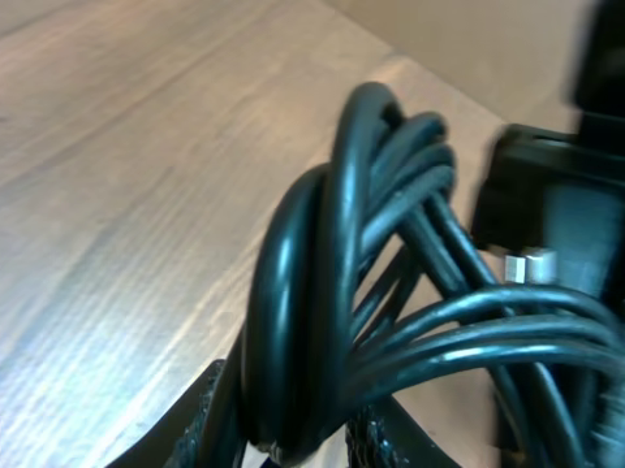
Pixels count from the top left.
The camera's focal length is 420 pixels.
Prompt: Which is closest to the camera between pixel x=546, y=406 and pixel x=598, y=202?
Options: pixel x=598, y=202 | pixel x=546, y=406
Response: pixel x=546, y=406

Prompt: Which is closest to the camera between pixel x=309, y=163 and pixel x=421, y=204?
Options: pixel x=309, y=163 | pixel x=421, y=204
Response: pixel x=421, y=204

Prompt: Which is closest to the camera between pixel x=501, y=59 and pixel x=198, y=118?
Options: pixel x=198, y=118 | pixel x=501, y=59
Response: pixel x=198, y=118

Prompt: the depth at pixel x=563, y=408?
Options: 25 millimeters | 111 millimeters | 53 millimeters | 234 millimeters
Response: 111 millimeters

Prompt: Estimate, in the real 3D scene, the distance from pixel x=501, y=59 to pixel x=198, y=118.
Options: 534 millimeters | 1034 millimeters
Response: 534 millimeters

